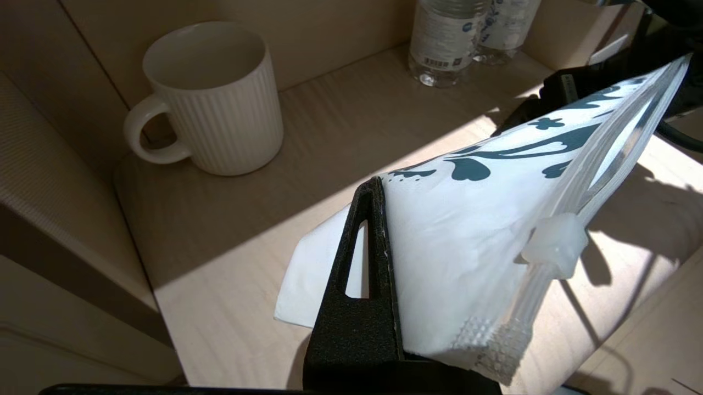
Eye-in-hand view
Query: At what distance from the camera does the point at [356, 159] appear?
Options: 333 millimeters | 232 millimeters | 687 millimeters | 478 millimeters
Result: 333 millimeters
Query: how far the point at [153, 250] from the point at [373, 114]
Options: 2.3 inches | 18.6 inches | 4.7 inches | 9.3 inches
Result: 9.3 inches
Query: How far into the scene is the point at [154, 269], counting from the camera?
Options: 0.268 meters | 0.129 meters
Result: 0.268 meters
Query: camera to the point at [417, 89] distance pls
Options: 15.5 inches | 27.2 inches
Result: 15.5 inches
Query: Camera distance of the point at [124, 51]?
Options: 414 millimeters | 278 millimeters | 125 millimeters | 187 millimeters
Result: 278 millimeters
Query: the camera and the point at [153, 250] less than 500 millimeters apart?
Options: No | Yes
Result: Yes
